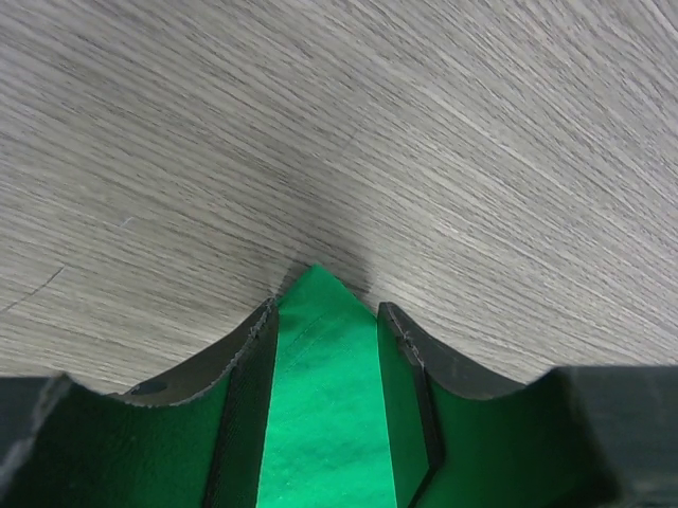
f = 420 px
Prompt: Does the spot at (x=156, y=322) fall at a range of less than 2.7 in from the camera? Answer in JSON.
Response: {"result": false}

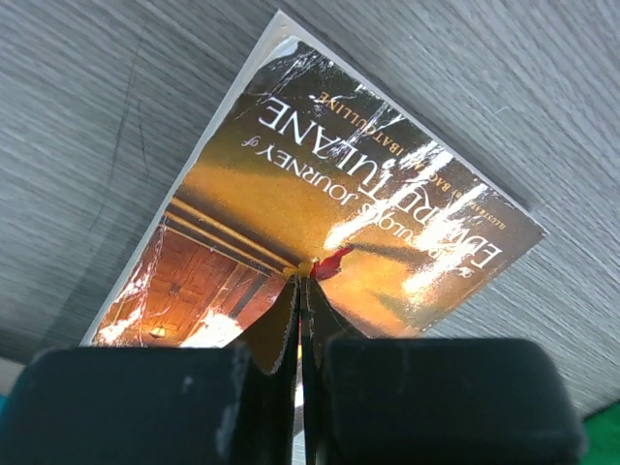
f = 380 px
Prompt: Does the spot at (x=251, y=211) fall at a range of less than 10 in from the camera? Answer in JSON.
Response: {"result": true}

